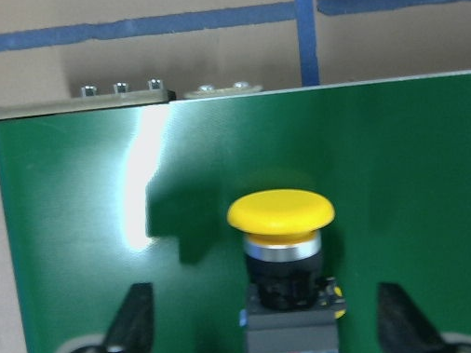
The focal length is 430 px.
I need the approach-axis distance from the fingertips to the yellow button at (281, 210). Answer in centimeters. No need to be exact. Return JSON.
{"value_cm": 1}

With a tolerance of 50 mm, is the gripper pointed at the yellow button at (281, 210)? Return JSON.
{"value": true}

